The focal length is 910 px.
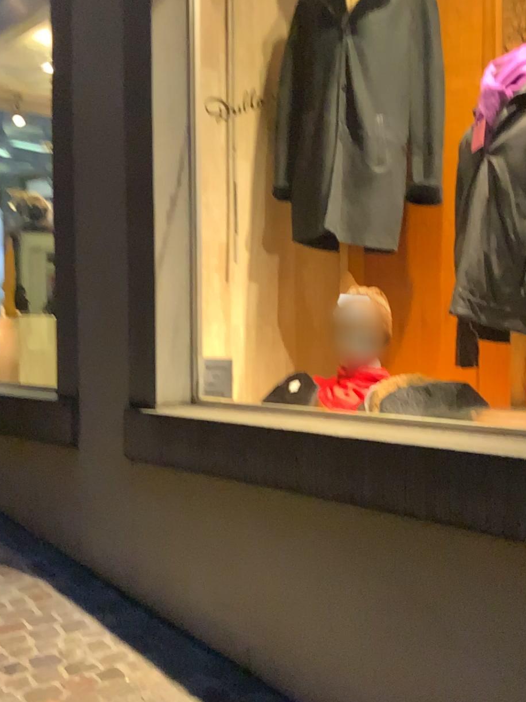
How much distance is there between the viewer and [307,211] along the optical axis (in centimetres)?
311

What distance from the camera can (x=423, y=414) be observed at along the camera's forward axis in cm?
236

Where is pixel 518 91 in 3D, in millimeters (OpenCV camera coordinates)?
(718, -728, 2550)

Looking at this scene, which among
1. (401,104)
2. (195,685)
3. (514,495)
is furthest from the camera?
(401,104)

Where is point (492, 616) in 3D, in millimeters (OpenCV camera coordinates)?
(501, 579, 1949)

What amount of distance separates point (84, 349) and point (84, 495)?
1.89 ft

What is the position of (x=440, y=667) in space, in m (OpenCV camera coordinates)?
(0.42, 0.75, 2.11)

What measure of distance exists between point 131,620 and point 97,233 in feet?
4.53

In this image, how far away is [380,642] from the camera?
7.49ft

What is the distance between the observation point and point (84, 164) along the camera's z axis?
3377 mm

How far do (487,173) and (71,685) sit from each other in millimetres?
1861

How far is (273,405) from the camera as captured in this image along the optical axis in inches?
112

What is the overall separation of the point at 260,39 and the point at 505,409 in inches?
66.7

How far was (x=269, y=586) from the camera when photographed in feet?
8.61

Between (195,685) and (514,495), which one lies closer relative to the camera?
(514,495)

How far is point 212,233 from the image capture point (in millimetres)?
3255

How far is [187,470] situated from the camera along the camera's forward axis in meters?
2.88

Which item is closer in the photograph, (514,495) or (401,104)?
(514,495)

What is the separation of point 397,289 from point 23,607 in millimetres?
1759

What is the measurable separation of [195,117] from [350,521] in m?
1.58

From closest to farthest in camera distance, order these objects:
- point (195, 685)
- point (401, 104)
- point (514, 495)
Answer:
point (514, 495)
point (195, 685)
point (401, 104)

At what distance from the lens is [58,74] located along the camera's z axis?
3.42 m
